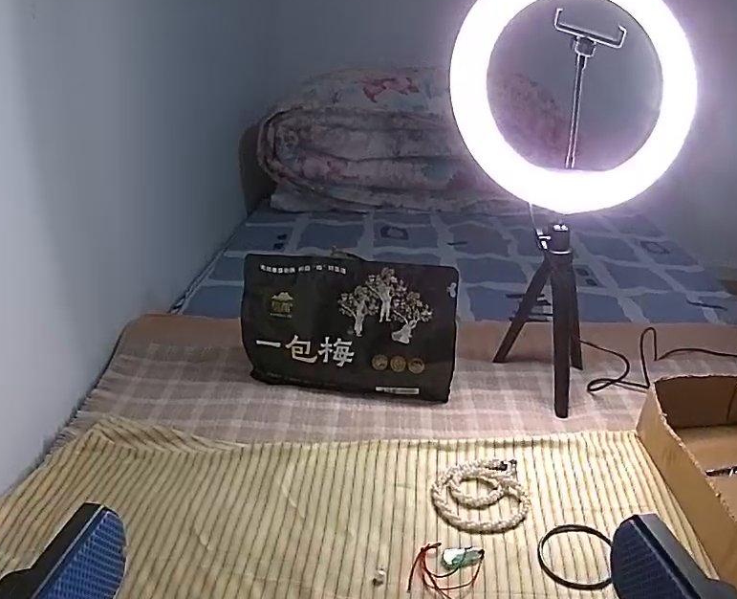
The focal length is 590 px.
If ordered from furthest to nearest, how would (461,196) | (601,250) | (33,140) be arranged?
(461,196)
(601,250)
(33,140)

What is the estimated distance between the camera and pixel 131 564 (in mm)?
408

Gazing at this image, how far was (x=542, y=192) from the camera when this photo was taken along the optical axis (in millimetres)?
576

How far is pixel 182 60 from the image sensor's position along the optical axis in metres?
0.911

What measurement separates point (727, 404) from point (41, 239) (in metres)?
0.762

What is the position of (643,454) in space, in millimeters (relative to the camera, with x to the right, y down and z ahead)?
(281, 152, 540)

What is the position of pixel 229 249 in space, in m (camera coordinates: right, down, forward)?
(-0.279, -0.104, 1.170)

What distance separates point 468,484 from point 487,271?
0.595 meters

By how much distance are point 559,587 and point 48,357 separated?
1.769ft

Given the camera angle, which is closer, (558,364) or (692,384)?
(692,384)

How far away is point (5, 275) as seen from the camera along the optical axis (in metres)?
0.483

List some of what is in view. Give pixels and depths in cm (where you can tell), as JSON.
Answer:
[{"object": "black bag", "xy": [350, 331], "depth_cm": 63.6}, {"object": "lit ring light", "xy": [573, 86]}, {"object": "black bangle", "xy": [574, 557]}, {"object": "coiled pearl necklace", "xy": [480, 497]}]

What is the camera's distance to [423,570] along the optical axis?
16.58 inches

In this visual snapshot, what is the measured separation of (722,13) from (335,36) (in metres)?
1.300

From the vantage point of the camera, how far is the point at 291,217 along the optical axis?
1.351m

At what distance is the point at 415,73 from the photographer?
1316mm

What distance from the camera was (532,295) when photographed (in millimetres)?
664

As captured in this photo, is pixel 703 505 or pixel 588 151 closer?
pixel 703 505
